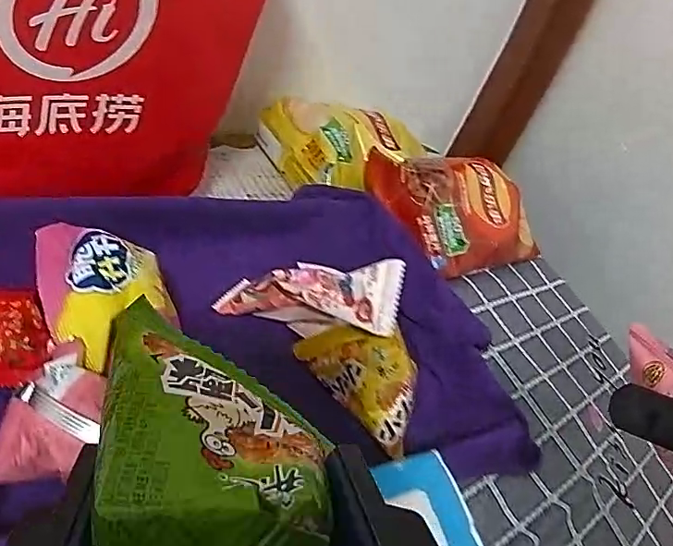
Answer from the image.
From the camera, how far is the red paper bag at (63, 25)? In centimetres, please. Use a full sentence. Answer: As far as I can tell, the red paper bag at (63, 25) is 24.1 centimetres from the camera.
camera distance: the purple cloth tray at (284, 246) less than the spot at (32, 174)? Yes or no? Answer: no
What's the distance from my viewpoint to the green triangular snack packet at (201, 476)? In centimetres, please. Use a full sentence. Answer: From the viewpoint of this photo, the green triangular snack packet at (201, 476) is 8.4 centimetres away.
